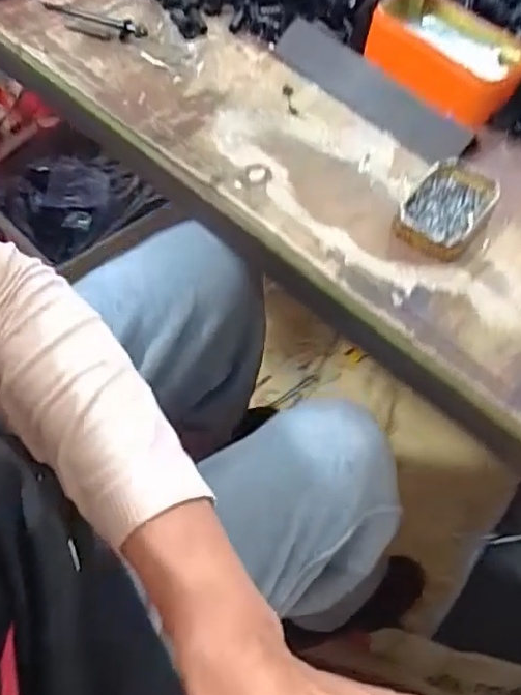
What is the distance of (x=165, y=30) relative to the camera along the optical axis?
64.3cm

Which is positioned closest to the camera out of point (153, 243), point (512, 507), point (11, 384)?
point (11, 384)

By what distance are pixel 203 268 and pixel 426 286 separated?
0.591ft

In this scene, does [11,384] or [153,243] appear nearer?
[11,384]

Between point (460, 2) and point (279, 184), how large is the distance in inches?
11.72

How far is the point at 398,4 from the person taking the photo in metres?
0.637

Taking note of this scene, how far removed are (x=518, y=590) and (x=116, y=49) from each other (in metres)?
1.047

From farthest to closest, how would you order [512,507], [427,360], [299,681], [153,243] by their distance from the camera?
[512,507] > [153,243] > [427,360] > [299,681]

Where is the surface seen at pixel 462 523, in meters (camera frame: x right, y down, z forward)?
(0.362, 0.323, 1.140)

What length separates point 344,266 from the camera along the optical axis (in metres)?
0.503

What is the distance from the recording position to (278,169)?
55.1cm

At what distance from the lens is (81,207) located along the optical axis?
122.9cm

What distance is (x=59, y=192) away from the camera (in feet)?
4.158

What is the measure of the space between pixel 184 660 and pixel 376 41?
572mm

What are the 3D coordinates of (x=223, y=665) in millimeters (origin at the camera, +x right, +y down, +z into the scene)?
(-15, 126, 241)

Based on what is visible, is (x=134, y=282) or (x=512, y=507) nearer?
(x=134, y=282)

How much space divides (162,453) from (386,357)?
25.3 centimetres

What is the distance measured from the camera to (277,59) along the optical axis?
640mm

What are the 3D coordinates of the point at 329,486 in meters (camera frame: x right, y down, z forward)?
(0.050, 0.104, 0.463)

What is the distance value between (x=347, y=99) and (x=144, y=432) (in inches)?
17.49

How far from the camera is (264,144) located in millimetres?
573

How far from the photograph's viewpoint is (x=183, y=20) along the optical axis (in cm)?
65.1
